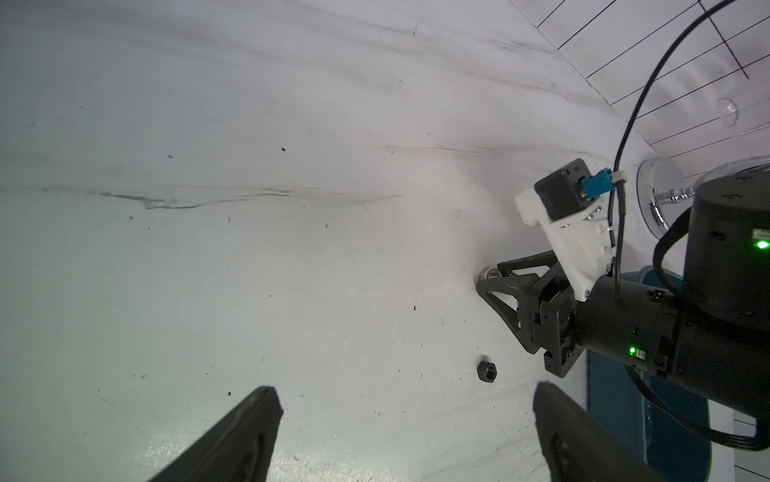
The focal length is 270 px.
1. Give me the depth of the black nut. (in millimetres) Leave out the unit.
287
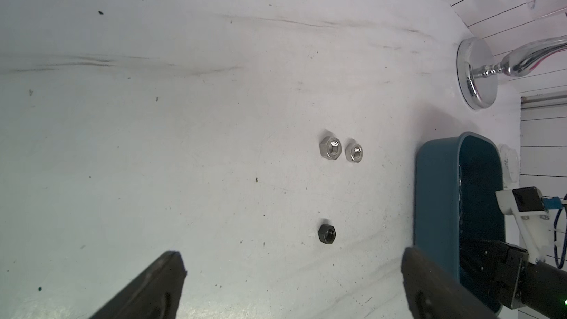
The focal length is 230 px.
2. Give me the depth of the black nut near (326, 231). (in millimetres) Leave out the unit.
261
